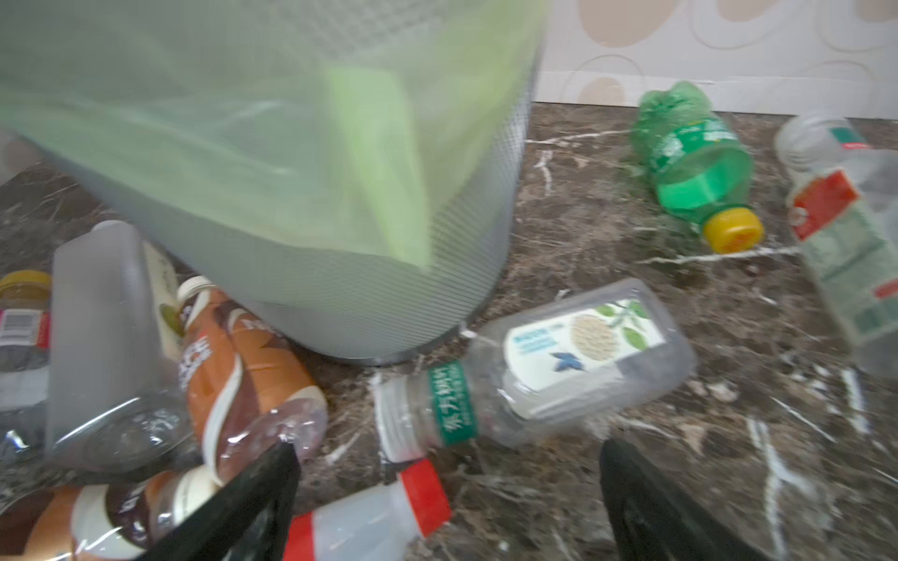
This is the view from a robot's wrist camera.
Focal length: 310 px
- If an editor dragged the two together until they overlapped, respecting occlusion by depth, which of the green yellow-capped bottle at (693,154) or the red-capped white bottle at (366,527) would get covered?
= the green yellow-capped bottle
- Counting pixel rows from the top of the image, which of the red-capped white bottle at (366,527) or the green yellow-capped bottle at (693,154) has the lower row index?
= the green yellow-capped bottle
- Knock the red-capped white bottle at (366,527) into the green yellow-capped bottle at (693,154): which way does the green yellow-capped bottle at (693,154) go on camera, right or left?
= right
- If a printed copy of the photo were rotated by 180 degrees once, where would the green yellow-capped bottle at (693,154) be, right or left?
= left
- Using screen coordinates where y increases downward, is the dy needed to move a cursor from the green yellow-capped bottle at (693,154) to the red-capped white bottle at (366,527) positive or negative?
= positive
